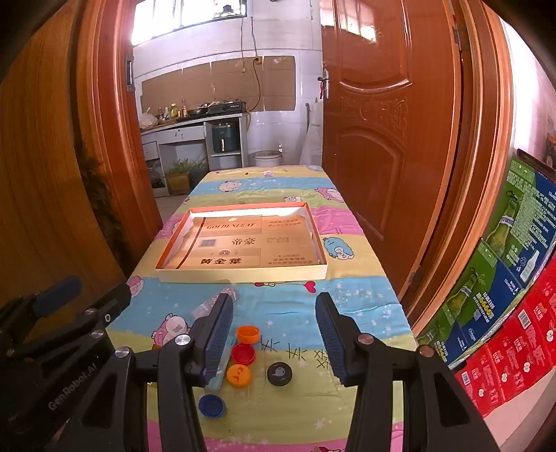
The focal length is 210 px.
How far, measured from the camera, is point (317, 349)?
0.815 feet

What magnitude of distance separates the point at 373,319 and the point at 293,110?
2302mm

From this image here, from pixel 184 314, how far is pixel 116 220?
0.263 m

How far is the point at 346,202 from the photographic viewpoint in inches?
42.14

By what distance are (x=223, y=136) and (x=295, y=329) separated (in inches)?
76.81

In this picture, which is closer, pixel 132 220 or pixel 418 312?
pixel 132 220

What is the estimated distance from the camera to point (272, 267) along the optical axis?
1.183 ft

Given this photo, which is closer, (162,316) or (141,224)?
(162,316)

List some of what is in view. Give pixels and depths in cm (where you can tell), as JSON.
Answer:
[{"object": "black cap", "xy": [279, 374], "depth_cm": 21.4}, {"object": "orange cap", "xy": [247, 334], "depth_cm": 25.5}, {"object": "blue cap", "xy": [212, 406], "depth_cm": 18.1}, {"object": "red cap", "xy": [243, 354], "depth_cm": 24.0}, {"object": "shallow cardboard tray", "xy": [243, 275], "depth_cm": 33.9}, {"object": "striped cartoon cloth", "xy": [348, 310]}]

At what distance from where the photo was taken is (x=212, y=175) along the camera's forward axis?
853mm

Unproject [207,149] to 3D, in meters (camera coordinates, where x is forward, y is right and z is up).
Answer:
(1.786, -0.639, 0.868)

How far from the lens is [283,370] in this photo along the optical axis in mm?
218

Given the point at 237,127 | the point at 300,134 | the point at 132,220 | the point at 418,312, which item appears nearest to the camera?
the point at 132,220

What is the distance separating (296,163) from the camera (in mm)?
2292

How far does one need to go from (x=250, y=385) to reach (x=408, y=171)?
2.419ft

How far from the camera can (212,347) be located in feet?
0.255

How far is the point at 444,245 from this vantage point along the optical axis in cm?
51.6

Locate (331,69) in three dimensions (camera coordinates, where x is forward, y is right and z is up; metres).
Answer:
(0.817, 0.293, 0.907)
